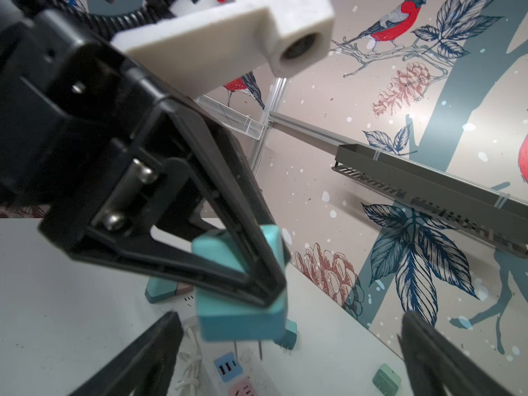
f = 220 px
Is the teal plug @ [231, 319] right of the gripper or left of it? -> Left
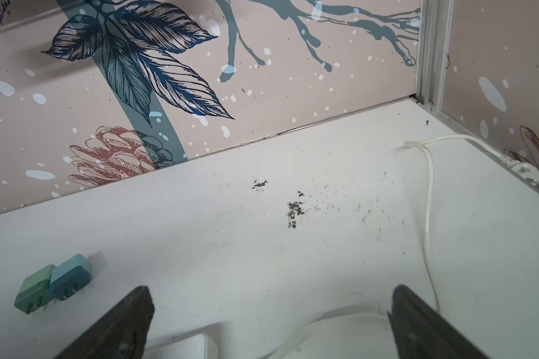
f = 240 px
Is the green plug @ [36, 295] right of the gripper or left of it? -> Left
